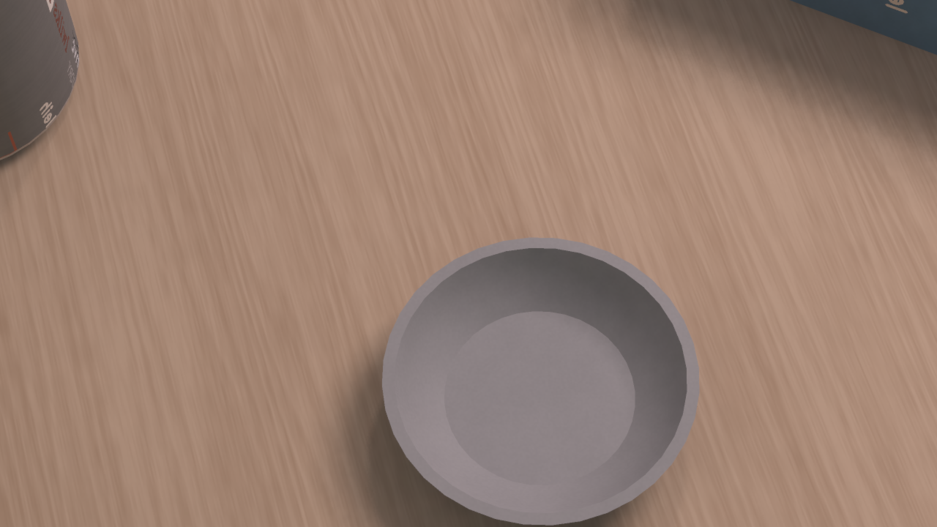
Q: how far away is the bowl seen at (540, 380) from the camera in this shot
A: 0.518 m
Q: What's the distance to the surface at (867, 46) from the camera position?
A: 0.569 m
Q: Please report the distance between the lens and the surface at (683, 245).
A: 0.541 m
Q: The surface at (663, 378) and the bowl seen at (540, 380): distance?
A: 0.030 m
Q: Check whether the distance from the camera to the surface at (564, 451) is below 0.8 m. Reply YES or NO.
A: YES
